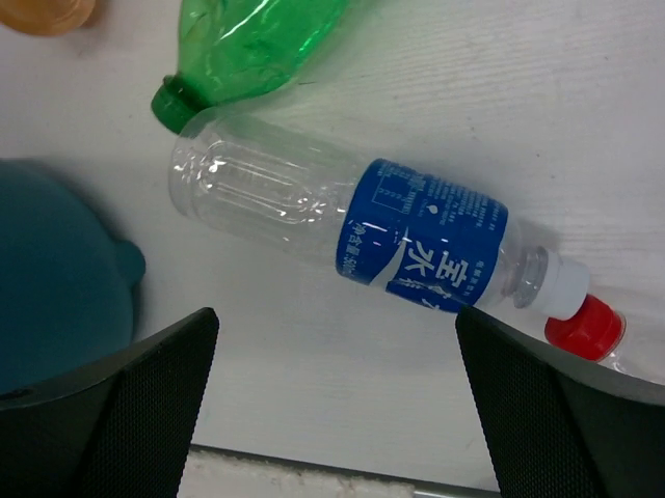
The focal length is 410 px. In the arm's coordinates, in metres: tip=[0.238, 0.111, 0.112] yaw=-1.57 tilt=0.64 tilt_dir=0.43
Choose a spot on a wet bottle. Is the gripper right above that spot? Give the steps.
Wet bottle: pixel (402, 230)
Spot straight below the gripper: (366, 266)
Error right in the image ~ 0.017 m
Error up in the image ~ 0.019 m
Image right, in the arm's axes = (cos(yaw), sin(yaw)) = (cos(-1.57), sin(-1.57)) = (0.001, -1.000)
Image up, in the arm's axes = (-sin(yaw), cos(yaw)) = (1.000, 0.001)
Move = error right * image right + error up * image up = 0.017 * (0.001, -1.000) + 0.019 * (1.000, 0.001) = (0.019, -0.017) m
Target = tip + move = (0.238, 0.111) + (0.019, -0.017) = (0.257, 0.094) m
Length of the move = sqrt(0.019**2 + (-0.017)**2) = 0.025 m
Lined up (within 0.02 m)? 0.025 >= 0.02, so no
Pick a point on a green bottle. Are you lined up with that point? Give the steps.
Green bottle: pixel (243, 47)
Spot straight below the gripper: (366, 266)
Error right in the image ~ -0.067 m
Error up in the image ~ 0.100 m
Image right, in the arm's axes = (cos(yaw), sin(yaw)) = (cos(-1.57), sin(-1.57)) = (0.001, -1.000)
Image up, in the arm's axes = (-sin(yaw), cos(yaw)) = (1.000, 0.001)
Move = error right * image right + error up * image up = -0.067 * (0.001, -1.000) + 0.100 * (1.000, 0.001) = (0.100, 0.067) m
Target = tip + move = (0.238, 0.111) + (0.100, 0.067) = (0.338, 0.178) m
Length of the move = sqrt(0.100**2 + 0.067**2) = 0.120 m
Lined up (within 0.02 m)? 0.120 >= 0.02, so no
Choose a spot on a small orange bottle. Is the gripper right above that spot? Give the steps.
Small orange bottle: pixel (45, 18)
Spot straight below the gripper: (366, 266)
Error right in the image ~ -0.187 m
Error up in the image ~ 0.120 m
Image right, in the arm's axes = (cos(yaw), sin(yaw)) = (cos(-1.57), sin(-1.57)) = (0.001, -1.000)
Image up, in the arm's axes = (-sin(yaw), cos(yaw)) = (1.000, 0.001)
Move = error right * image right + error up * image up = -0.187 * (0.001, -1.000) + 0.120 * (1.000, 0.001) = (0.120, 0.187) m
Target = tip + move = (0.238, 0.111) + (0.120, 0.187) = (0.358, 0.298) m
Length of the move = sqrt(0.120**2 + 0.187**2) = 0.222 m
Lined up (within 0.02 m)? 0.222 >= 0.02, so no
